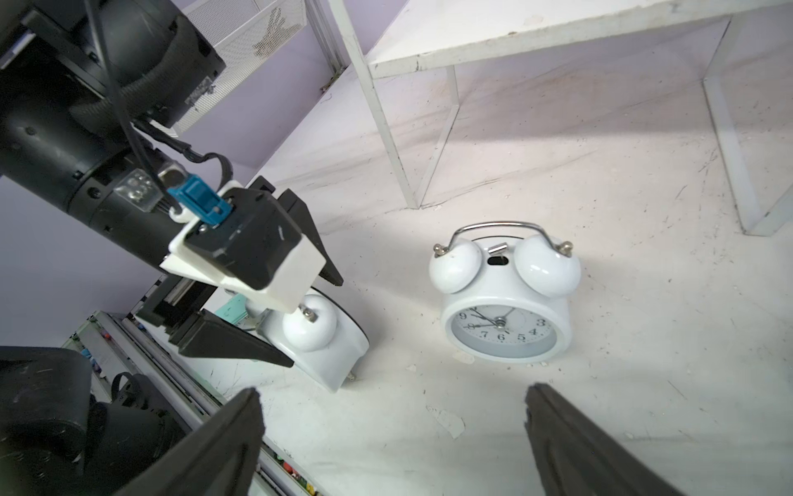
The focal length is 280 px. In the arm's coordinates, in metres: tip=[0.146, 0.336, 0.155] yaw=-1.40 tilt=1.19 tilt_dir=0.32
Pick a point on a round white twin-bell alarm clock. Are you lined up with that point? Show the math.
Round white twin-bell alarm clock: at (505, 280)
Going straight down, the gripper lands at: (463, 450)
Gap right in the image ≈ 0.050 m
Gap up in the image ≈ 0.067 m
Image right, in the arm's axes = (cos(yaw), sin(yaw)) = (cos(-1.40), sin(-1.40)) = (0.170, -0.985)
Image up, in the arm's axes = (-sin(yaw), cos(yaw)) = (0.985, 0.170)
Move = gap right × image right + gap up × image up = 0.050 × (0.170, -0.985) + 0.067 × (0.985, 0.170) = (0.074, -0.038) m
Goal = tip + move = (0.146, 0.336) + (0.074, -0.038) = (0.220, 0.298) m
Distance to move = √(0.074² + (-0.038)²) = 0.083 m
Lined up (within 0.02 m)? 0.083 ≥ 0.02, so no
